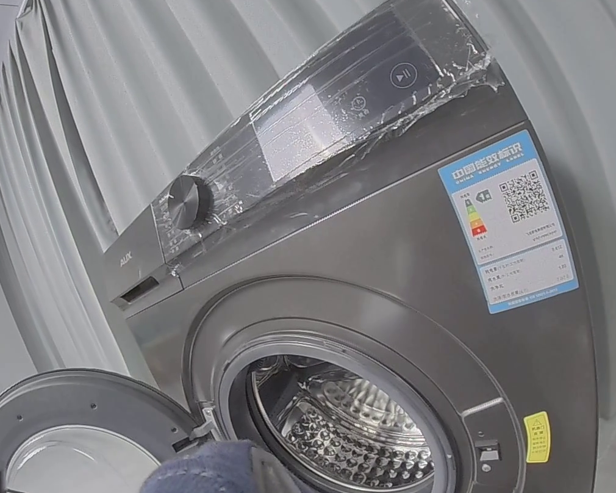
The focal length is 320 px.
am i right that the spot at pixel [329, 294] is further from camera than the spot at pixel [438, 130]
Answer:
yes
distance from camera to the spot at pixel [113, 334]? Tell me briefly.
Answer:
124.0 cm from the camera.
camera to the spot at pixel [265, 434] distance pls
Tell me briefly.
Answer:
About 46.2 cm.
